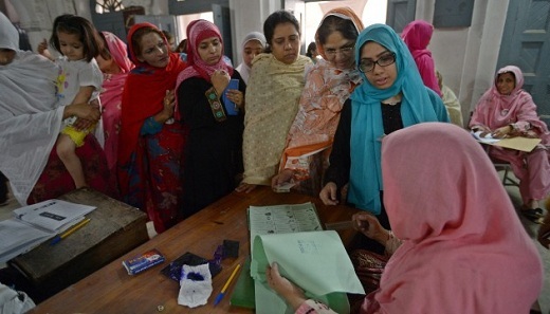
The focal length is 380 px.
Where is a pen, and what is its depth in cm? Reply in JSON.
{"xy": [226, 285], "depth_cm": 99.0}
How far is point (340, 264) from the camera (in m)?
0.952
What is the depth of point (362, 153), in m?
1.343
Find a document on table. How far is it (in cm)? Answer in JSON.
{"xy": [53, 214], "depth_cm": 136.3}
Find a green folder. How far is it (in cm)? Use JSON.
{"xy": [244, 289], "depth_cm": 95.6}
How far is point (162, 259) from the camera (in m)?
1.087
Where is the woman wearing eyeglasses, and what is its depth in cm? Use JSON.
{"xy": [377, 119], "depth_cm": 129.5}
